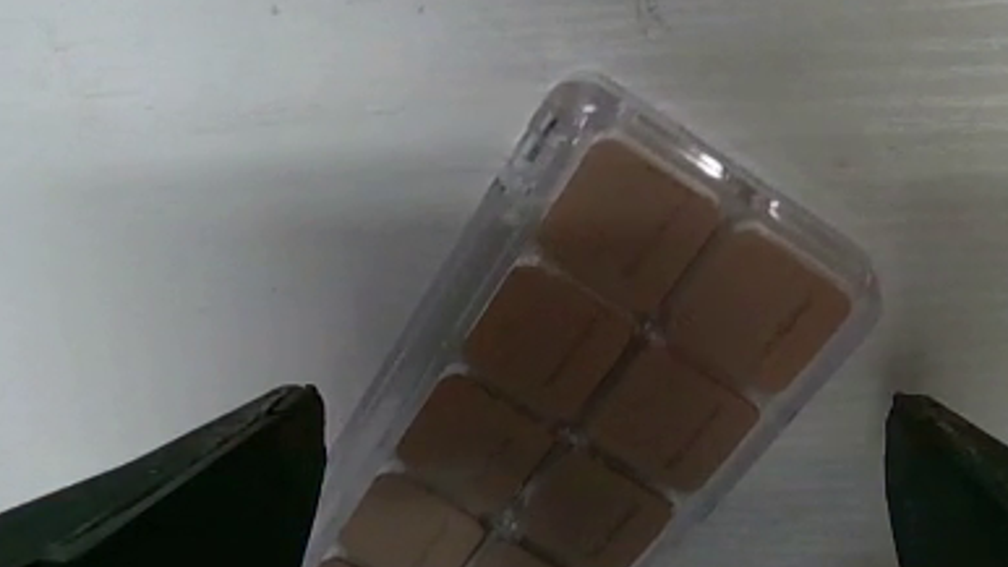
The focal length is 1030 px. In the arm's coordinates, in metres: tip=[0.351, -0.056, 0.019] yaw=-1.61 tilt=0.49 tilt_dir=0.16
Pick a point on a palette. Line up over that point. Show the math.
Palette: at (635, 312)
Where the gripper would land: (599, 412)
Gap right in the picture ≈ 0.006 m
Gap up in the picture ≈ 0.017 m
Picture right, in the arm's axes = (cos(yaw), sin(yaw)) = (cos(-1.61), sin(-1.61)) = (-0.039, -0.999)
Picture up, in the arm's axes = (-sin(yaw), cos(yaw)) = (0.999, -0.039)
Move = gap right * picture right + gap up * picture up = 0.006 * (-0.039, -0.999) + 0.017 * (0.999, -0.039) = (0.017, -0.007) m
New position = tip + move = (0.351, -0.056) + (0.017, -0.007) = (0.368, -0.063) m
Length of the move = sqrt(0.017^2 + (-0.007)^2) = 0.018 m
Already lined up (within 0.02 m)? 0.018 < 0.02, so yes
